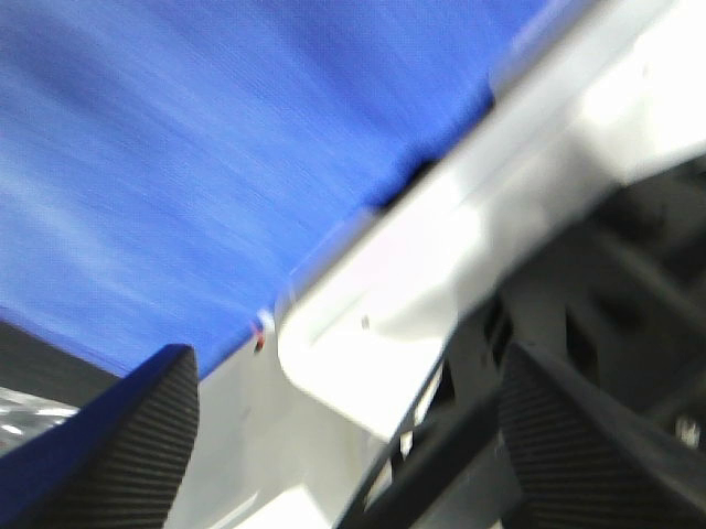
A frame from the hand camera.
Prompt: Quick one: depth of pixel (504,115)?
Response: About 18.6 cm.

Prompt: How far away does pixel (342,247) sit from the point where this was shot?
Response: About 21.1 cm.

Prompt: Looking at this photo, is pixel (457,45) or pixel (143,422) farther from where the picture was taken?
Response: Pixel (457,45).

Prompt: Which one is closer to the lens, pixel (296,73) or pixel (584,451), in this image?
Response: Pixel (584,451).

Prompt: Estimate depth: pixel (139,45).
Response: About 15.5 cm.

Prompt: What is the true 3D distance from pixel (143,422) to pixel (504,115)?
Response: About 14.8 cm.

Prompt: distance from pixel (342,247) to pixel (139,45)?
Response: About 9.8 cm.

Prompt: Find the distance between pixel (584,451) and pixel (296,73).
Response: About 13.3 cm.

